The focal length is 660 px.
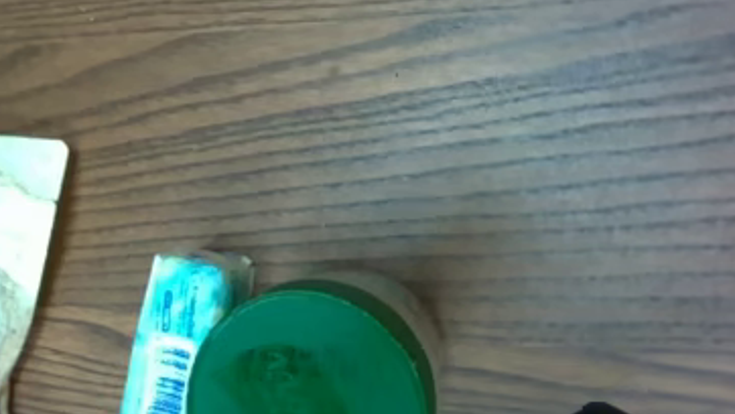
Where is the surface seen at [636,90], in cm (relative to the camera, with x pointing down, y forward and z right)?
(-4.0, 24.3, 9.0)

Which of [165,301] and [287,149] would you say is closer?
[165,301]

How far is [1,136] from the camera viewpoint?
26.3cm

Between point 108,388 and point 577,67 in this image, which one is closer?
point 577,67

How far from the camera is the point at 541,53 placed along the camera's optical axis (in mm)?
248

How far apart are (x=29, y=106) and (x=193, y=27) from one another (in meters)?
0.09

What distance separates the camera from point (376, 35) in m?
0.26

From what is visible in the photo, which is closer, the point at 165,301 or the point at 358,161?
the point at 165,301

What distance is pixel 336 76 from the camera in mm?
258

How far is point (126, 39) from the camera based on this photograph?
0.27 m

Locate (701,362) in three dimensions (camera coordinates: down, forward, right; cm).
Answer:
(5.1, 23.8, 10.7)

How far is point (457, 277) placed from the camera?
0.25 meters

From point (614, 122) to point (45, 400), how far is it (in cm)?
25.5

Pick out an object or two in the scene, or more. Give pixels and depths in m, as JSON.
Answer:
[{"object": "green-lidded jar", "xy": [307, 408], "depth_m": 0.173}, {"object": "small teal box", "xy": [173, 362], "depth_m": 0.215}]

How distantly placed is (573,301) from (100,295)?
0.19 meters

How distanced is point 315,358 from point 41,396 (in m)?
0.17

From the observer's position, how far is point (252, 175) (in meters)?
0.26

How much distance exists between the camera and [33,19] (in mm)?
279
